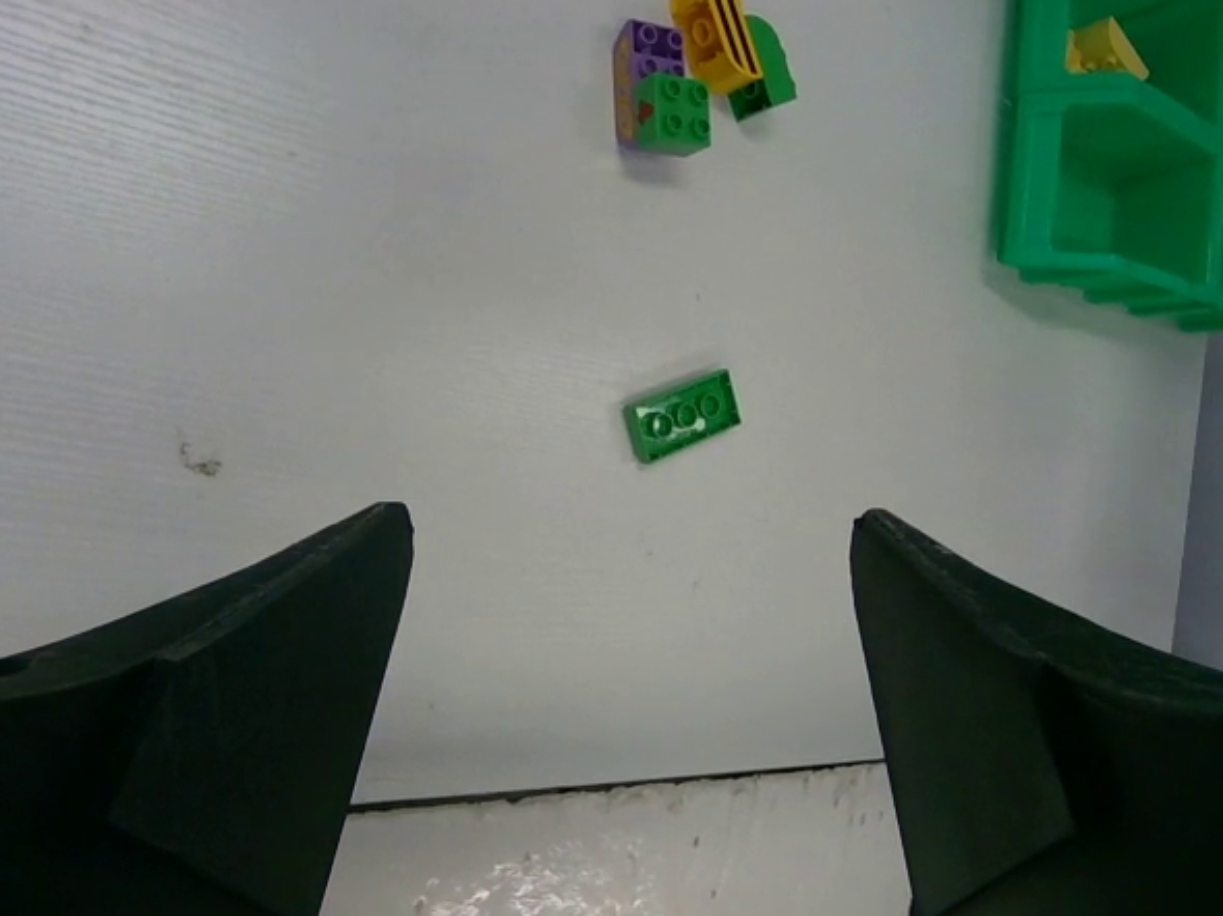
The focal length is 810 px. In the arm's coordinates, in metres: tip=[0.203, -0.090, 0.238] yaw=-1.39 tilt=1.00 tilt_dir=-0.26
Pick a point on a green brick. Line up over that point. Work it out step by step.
Green brick: pixel (685, 417)
Spot straight below the gripper: (338, 460)
Error right in the image ≈ 0.171 m
Error up in the image ≈ 0.020 m
Image right, in the arm's axes = (cos(yaw), sin(yaw)) = (cos(-1.39), sin(-1.39)) = (0.180, -0.984)
Image up, in the arm's axes = (-sin(yaw), cos(yaw)) = (0.984, 0.180)
Move = error right × image right + error up × image up = 0.171 × (0.180, -0.984) + 0.020 × (0.984, 0.180) = (0.050, -0.165) m
New position = tip + move = (0.203, -0.090) + (0.050, -0.165) = (0.253, -0.255) m
Distance to move = √(0.050² + (-0.165)²) = 0.172 m
Lined up before moving (within 0.02 m)? 0.172 ≥ 0.02, so no
